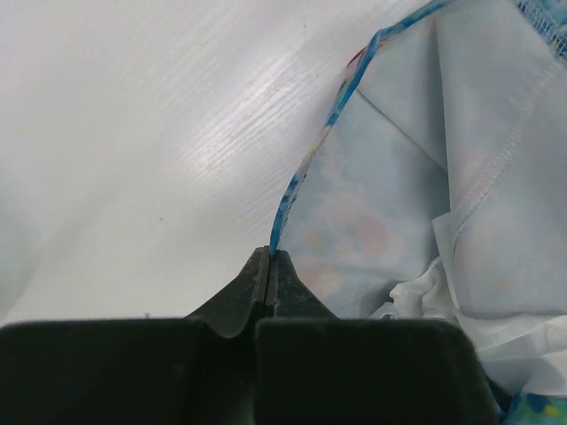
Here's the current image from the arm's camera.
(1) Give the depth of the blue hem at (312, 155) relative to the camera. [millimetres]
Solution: 209 mm
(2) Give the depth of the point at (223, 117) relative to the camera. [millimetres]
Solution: 212 mm
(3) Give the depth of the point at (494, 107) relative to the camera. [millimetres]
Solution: 180 mm
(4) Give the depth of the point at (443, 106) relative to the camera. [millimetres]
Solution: 189 mm
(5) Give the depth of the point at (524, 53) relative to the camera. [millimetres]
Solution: 171 mm
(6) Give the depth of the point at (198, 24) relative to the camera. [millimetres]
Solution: 194 mm
